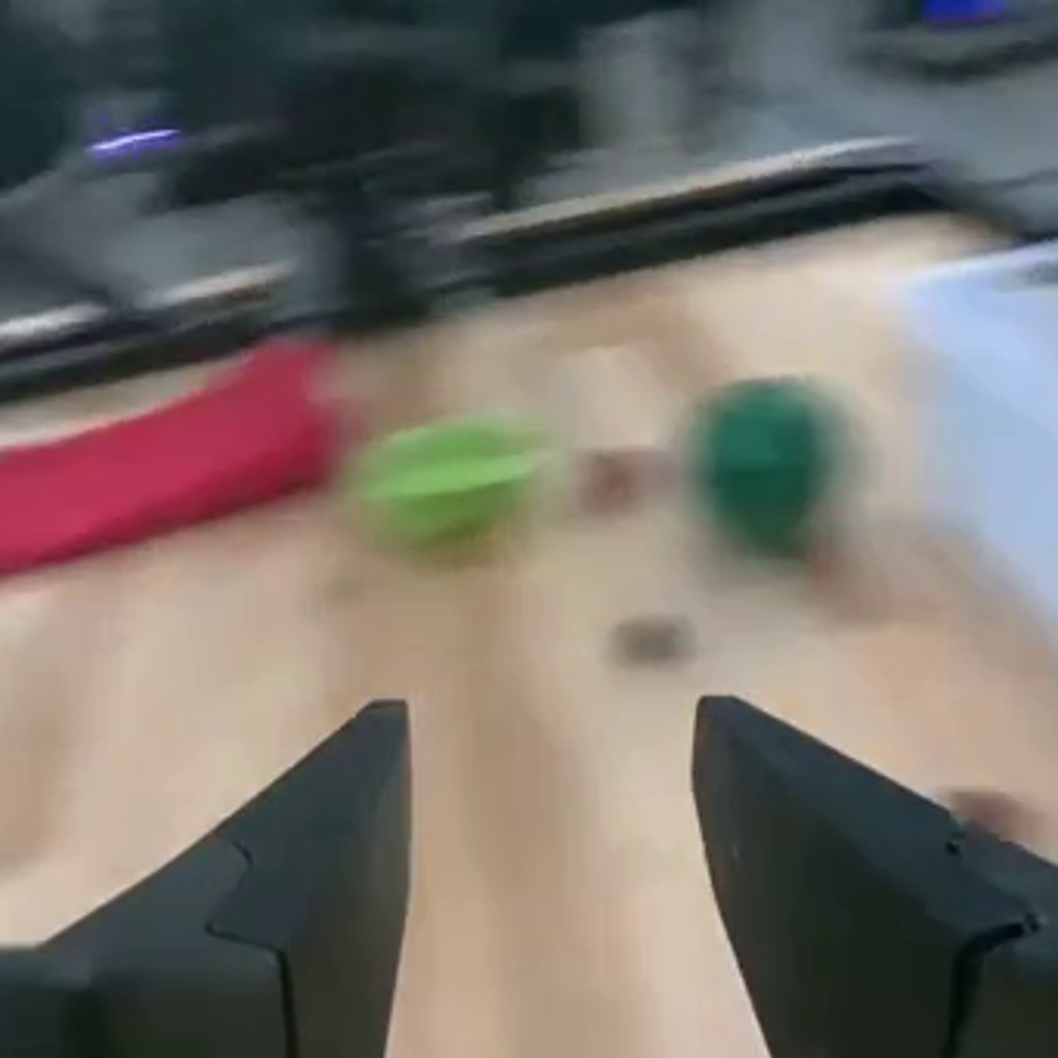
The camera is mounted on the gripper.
Would the test x < width / 2 evaluate to true for the watermelon ball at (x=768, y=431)?
No
If you swept your gaze across the photo from one side edge to the other, which edge, left or right, should you start from to reach the watermelon ball as late as possible?
Left
